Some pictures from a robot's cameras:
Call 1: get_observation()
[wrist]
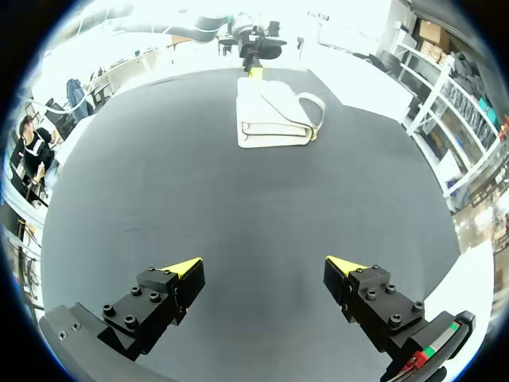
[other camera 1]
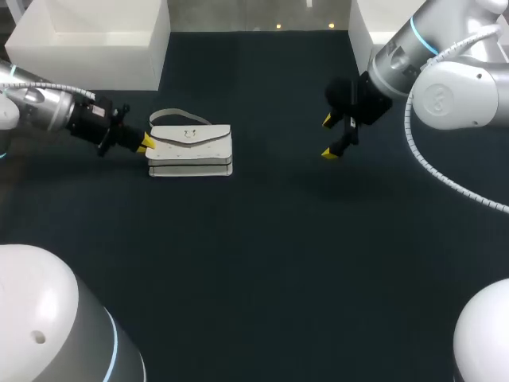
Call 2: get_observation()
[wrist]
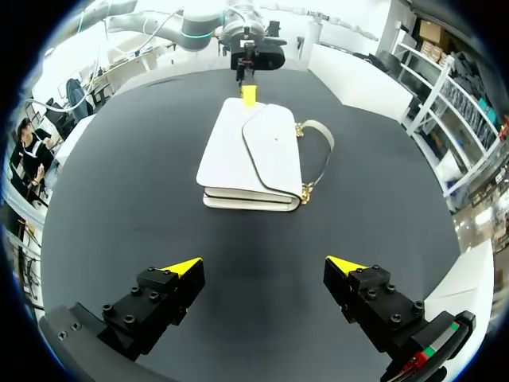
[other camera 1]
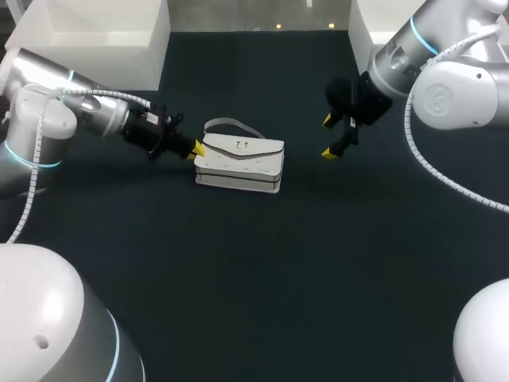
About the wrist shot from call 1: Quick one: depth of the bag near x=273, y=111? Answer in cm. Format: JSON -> {"result_cm": 26.9}
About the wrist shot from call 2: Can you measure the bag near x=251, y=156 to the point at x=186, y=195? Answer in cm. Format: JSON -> {"result_cm": 11.8}
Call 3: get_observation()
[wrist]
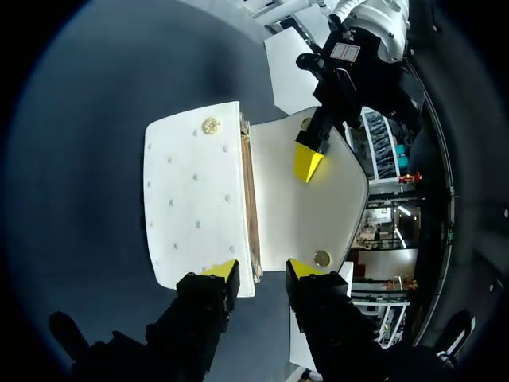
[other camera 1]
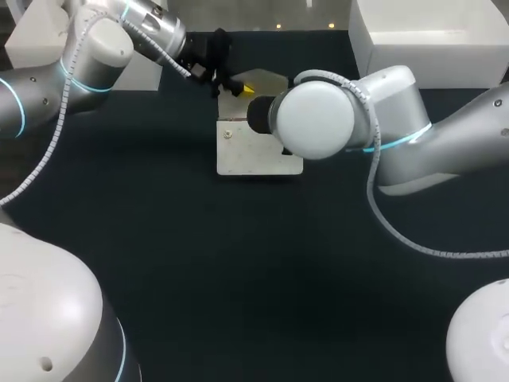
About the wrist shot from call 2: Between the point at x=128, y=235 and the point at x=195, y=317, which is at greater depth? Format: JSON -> {"result": "point at x=128, y=235"}
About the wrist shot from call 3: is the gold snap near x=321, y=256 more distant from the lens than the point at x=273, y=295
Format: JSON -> {"result": false}
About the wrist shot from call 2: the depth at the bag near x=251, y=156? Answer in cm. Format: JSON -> {"result_cm": 20.9}
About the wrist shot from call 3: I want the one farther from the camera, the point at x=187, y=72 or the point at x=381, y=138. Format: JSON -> {"result": "point at x=381, y=138"}
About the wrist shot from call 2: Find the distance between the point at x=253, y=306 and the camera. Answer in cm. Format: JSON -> {"result_cm": 17.6}
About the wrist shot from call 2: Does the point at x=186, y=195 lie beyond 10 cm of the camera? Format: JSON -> {"result": true}
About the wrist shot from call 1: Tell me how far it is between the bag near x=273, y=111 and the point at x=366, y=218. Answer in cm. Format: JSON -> {"result_cm": 24.8}
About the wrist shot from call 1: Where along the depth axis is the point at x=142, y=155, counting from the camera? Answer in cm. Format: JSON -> {"result_cm": 27.3}
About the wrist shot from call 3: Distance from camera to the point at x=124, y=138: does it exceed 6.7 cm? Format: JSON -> {"result": true}
